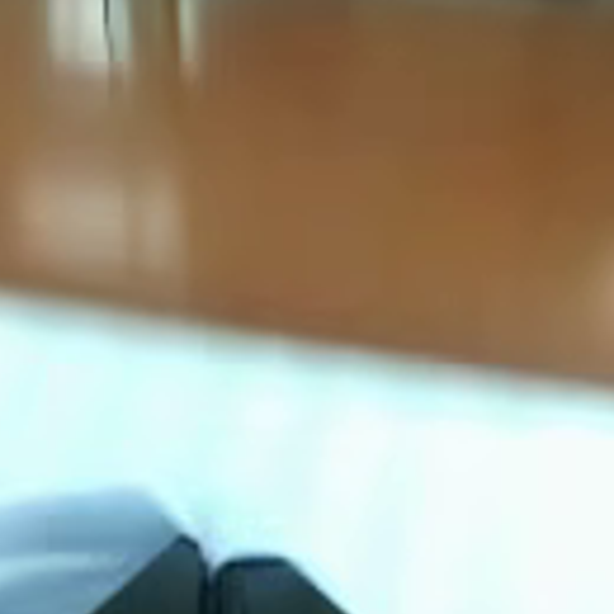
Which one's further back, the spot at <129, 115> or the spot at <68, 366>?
spot at <129, 115>
